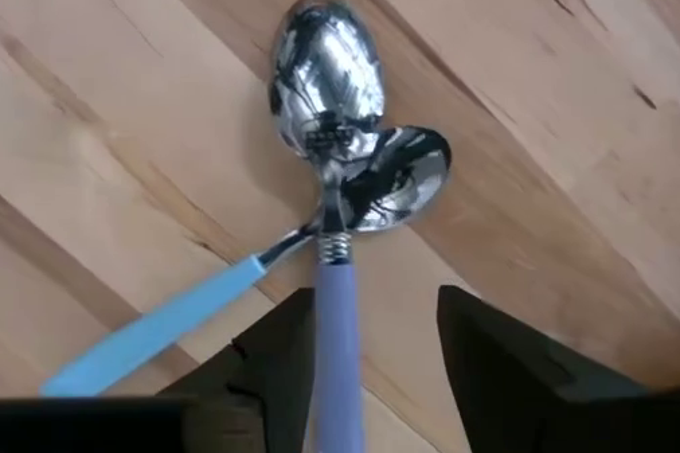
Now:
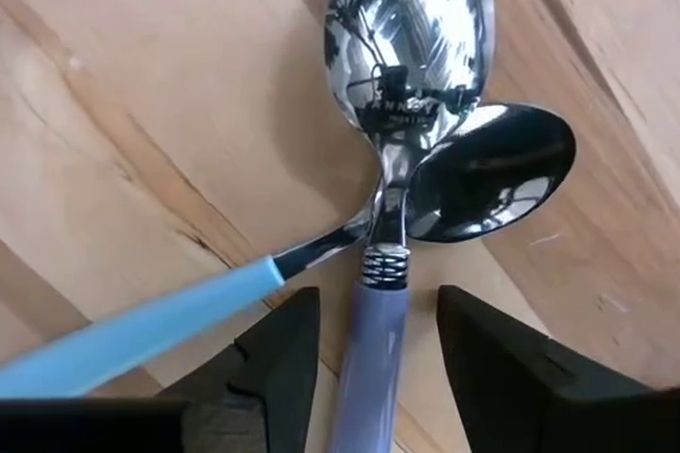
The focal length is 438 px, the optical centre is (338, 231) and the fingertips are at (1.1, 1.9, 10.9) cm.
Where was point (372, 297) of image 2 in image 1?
[329, 272]
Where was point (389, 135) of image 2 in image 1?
[324, 154]
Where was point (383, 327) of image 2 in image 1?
[341, 295]
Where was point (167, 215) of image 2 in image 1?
[180, 228]
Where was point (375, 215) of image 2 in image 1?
[323, 214]
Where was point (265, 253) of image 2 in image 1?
[249, 248]
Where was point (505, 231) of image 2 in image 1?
[422, 216]
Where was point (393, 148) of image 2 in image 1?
[328, 164]
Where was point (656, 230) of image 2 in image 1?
[543, 204]
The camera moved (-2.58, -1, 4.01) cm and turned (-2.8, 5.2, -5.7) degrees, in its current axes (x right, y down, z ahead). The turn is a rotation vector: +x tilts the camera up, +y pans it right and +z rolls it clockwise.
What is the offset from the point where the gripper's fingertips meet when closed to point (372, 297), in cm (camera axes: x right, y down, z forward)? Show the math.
Same point in image 1: (329, 272)
Lens distortion: small
Corrected for the turn = (329, 272) rotated by (2.8, -5.2, 5.7) degrees = (286, 248)
Shift in x = 286 − 372 = -86 px
Pixels from centre = 286 − 338 = -52 px
Depth = (focal length × move right − pixels from centre × move ahead) ÷ shift = (438 × (-2.58) − (-52) × 4.01) ÷ (-86) = (-1130.04 − (-208.52)) ÷ (-86) = -921.52 ÷ (-86) = 10.7 cm
Right of the camera = (x − centre x) × depth ÷ focal length = (372 − 338) × 10.7 ÷ 438 = 0.8 cm
Down from the camera = (y − centre y) × depth ÷ focal length = (297 − 231) × 10.7 ÷ 438 = 1.6 cm
Offset = (right, down, depth) − fingertips = (0.8, 1.6, 10.7) − (1.1, 1.9, 10.9) = (-0.3, -0.3, -0.2) cm
Between the fingers? yes
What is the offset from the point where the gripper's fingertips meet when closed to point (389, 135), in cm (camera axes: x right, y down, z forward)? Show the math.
Same point in image 1: (324, 154)
Lens distortion: small
Corrected for the turn = (324, 154) rotated by (2.8, -5.2, 5.7) degrees = (293, 128)
Shift in x = 293 − 389 = -96 px
Pixels from centre = 293 − 338 = -45 px
Depth = (focal length × move right − pixels from centre × move ahead) ÷ shift = (438 × (-2.58) − (-45) × 4.01) ÷ (-96) = (-1130.04 − (-180.45)) ÷ (-96) = -949.59 ÷ (-96) = 9.9 cm
Right of the camera = (x − centre x) × depth ÷ focal length = (389 − 338) × 9.9 ÷ 438 = 1.2 cm
Down from the camera = (y − centre y) × depth ÷ focal length = (135 − 231) × 9.9 ÷ 438 = -2.2 cm
Offset = (right, down, depth) − fingertips = (1.2, -2.2, 9.9) − (1.1, 1.9, 10.9) = (0.1, -4.1, -1.0) cm
Between the fingers? no
